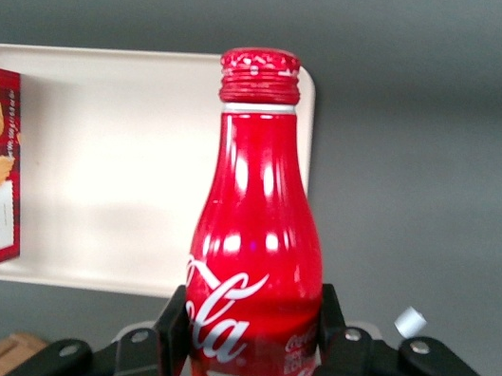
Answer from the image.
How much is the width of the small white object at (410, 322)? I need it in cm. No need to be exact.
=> 3 cm
